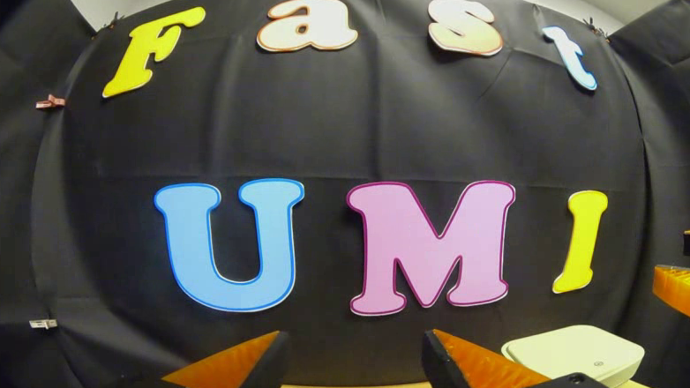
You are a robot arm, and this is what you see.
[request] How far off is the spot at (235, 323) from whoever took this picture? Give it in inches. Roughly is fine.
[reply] It's 20 inches away.
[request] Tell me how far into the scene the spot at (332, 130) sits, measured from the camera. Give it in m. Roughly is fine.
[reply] Looks like 0.53 meters.
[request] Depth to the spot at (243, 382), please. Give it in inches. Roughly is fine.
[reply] I'd estimate 3 inches.
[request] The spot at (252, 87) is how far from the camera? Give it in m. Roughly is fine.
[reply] 0.53 meters from the camera.
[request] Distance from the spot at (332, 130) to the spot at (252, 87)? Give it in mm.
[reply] It comes to 202 millimeters.
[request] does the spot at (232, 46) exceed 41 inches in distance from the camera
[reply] no
